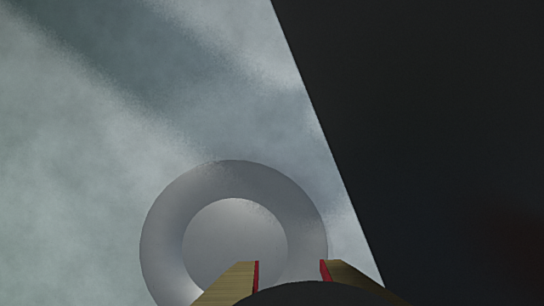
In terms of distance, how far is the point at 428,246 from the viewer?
1.31 metres

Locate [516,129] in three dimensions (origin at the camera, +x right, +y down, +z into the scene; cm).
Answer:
(104.3, -10.0, 128.1)

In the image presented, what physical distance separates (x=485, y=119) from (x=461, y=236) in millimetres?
517

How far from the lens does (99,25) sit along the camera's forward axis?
16.24 inches

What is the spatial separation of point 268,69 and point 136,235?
0.30m

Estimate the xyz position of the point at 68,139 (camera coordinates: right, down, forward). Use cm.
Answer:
(-28.7, -1.9, 42.3)

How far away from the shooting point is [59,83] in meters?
0.42

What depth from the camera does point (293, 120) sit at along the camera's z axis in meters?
0.42

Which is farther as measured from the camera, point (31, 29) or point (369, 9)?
point (369, 9)

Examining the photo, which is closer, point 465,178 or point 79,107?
point 79,107

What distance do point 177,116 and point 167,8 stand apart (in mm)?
146

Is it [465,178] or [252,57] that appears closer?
[252,57]

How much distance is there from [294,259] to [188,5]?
38.4 cm

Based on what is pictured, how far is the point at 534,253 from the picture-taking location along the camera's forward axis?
4.323 ft

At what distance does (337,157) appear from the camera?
4.228 feet

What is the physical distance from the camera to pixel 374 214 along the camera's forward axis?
1.31 m

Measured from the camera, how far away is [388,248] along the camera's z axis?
1.32 metres
